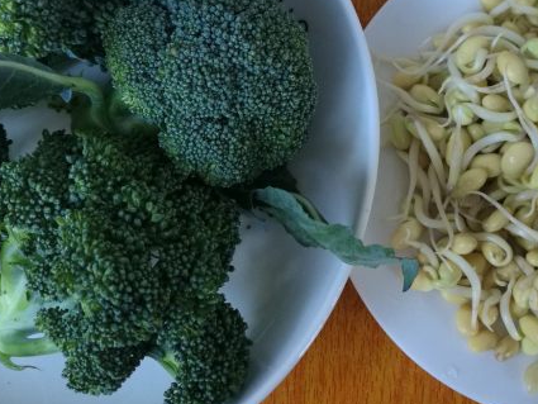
Q: how far between the broccoli seen at column 112, row 265 and the green leaf seen at column 328, row 233
[centimeters]
A: 8.0cm
Q: In the real world, how wide is the broccoli seen at column 112, row 265, in centimeters?
A: 9.9cm
Q: Give the depth of the broccoli seen at column 112, row 265 relative to the camera. [centimeters]
A: 32.6cm
